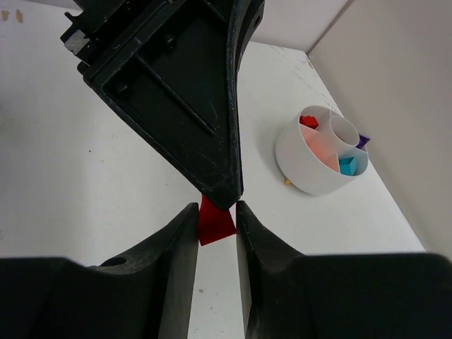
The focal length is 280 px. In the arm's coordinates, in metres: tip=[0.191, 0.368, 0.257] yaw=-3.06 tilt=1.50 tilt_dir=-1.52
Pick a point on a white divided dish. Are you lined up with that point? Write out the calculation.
White divided dish: pixel (308, 152)
Going straight down, the gripper lands at: (217, 207)
Gap right in the image ≈ 0.204 m
Gap up in the image ≈ 0.206 m
Image right, in the arm's axes = (cos(yaw), sin(yaw)) = (cos(-3.06), sin(-3.06)) = (-0.997, -0.082)
Image up, in the arm's axes = (-sin(yaw), cos(yaw)) = (0.082, -0.997)
Move = gap right × image right + gap up × image up = 0.204 × (-0.997, -0.082) + 0.206 × (0.082, -0.997) = (-0.186, -0.222) m
Target = tip + move = (0.191, 0.368) + (-0.186, -0.222) = (0.005, 0.146) m
Length of the move = √((-0.186)² + (-0.222)²) = 0.290 m
Lined up (within 0.02 m)? 0.290 ≥ 0.02, so no
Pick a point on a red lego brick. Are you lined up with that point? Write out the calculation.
Red lego brick: pixel (308, 120)
Going straight down, the gripper lands at: (217, 207)
Gap right in the image ≈ 0.214 m
Gap up in the image ≈ 0.273 m
Image right, in the arm's axes = (cos(yaw), sin(yaw)) = (cos(-3.06), sin(-3.06)) = (-0.997, -0.082)
Image up, in the arm's axes = (-sin(yaw), cos(yaw)) = (0.082, -0.997)
Move = gap right × image right + gap up × image up = 0.214 × (-0.997, -0.082) + 0.273 × (0.082, -0.997) = (-0.191, -0.290) m
Target = tip + move = (0.191, 0.368) + (-0.191, -0.290) = (0.000, 0.078) m
Length of the move = √((-0.191)² + (-0.290)²) = 0.347 m
Lined up (within 0.02 m)? 0.347 ≥ 0.02, so no
